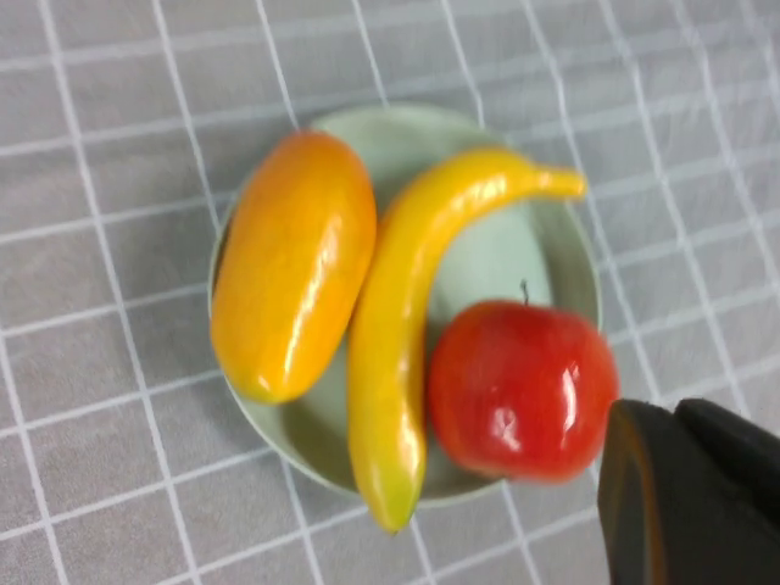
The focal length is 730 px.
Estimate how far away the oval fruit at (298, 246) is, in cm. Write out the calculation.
Physical span ≈ 12.2 cm
Edge pixels: (248, 398), (335, 137)
Span in pixels = √((335 - 248)² + (398 - 137)²) = 275 px
Distance from the camera = focal length × physical span / span in pixels = 730 × 12.2 / 275 = 32.4 cm
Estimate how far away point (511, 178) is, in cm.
34.6
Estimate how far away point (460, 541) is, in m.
0.366
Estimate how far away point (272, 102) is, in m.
0.385
